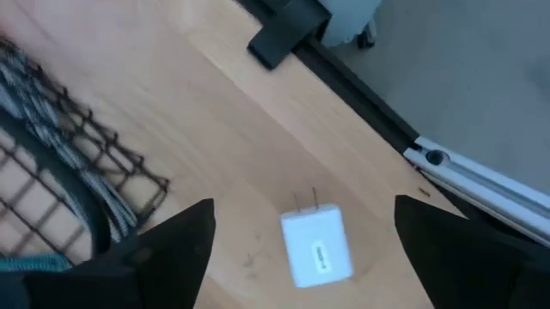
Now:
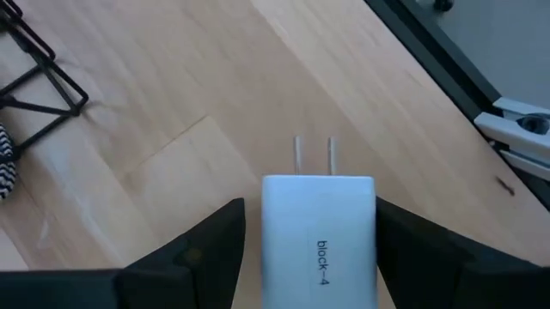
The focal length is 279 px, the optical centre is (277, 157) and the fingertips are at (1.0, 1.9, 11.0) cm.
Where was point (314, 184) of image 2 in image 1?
[310, 220]
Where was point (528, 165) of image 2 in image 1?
[435, 180]
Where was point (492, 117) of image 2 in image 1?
[413, 152]
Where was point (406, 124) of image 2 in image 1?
[357, 161]
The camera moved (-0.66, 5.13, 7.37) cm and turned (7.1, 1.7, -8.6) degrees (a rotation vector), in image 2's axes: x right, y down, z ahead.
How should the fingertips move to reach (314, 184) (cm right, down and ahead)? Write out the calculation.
Match in image 1: (310, 220)
Lens distortion: small
Without the rotation = (310, 220) rotated by (-7.1, -1.7, 8.6) degrees = (290, 261)
Disparity in y = 261 - 184 = 77 px
Pixels from centre = 261 - 157 = 104 px
Depth = (focal length * move down - pixels from centre * move ahead) / disparity = (279 * 5.13 - 104 * 7.37) / 77 = (1431.27 - 766.48) / 77 = 664.79 / 77 = 8.6 cm
Right of the camera = (x - centre x) * depth / focal length = (314 - 277) * 8.6 / 279 = 1.1 cm
Down from the camera = (y - centre y) * depth / focal length = (184 - 157) * 8.6 / 279 = 0.8 cm
From the fingertips = (right, down, depth) - fingertips = (1.1, 0.8, 8.6) - (1.0, 1.9, 11.0) = (0.1, -1.1, -2.4) cm
Between the fingers? maybe
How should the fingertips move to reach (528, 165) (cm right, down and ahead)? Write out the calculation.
Match in image 1: (435, 180)
Lens distortion: small
Without the rotation = (435, 180) rotated by (-7.1, -1.7, 8.6) degrees = (420, 238)
Disparity in x = 420 - 528 = -108 px
Pixels from centre = 420 - 277 = 143 px
Depth = (focal length * move right - pixels from centre * move ahead) / disparity = (279 * (-0.66) - 143 * 7.37) / (-108) = (-184.14 - 1053.91) / (-108) = -1238.05 / (-108) = 11.5 cm
Right of the camera = (x - centre x) * depth / focal length = (528 - 277) * 11.5 / 279 = 10.3 cm
Down from the camera = (y - centre y) * depth / focal length = (165 - 157) * 11.5 / 279 = 0.3 cm
From the fingertips = (right, down, depth) - fingertips = (10.3, 0.3, 11.5) - (1.0, 1.9, 11.0) = (9.3, -1.6, 0.5) cm
Between the fingers? no
